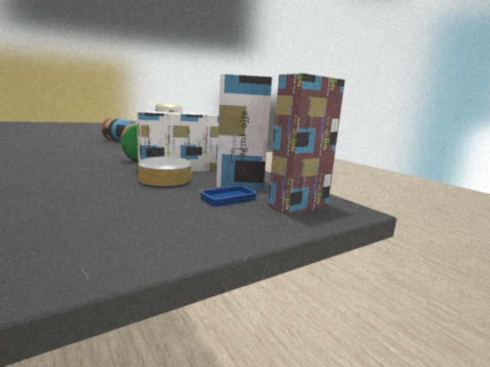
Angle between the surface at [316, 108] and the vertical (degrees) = 0°
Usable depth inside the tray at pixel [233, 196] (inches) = 0.3 inches
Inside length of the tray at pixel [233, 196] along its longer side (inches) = 2.7 inches
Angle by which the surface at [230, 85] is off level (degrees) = 90°
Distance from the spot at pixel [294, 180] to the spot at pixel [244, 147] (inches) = 5.0 inches
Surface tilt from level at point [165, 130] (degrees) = 90°
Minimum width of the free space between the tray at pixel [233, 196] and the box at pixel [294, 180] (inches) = 1.1 inches
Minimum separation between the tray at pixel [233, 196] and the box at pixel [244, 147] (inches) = 0.8 inches
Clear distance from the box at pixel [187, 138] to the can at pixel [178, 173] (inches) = 0.5 inches
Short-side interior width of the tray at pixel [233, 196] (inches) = 1.6 inches
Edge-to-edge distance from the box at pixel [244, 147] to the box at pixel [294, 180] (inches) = 2.6 inches
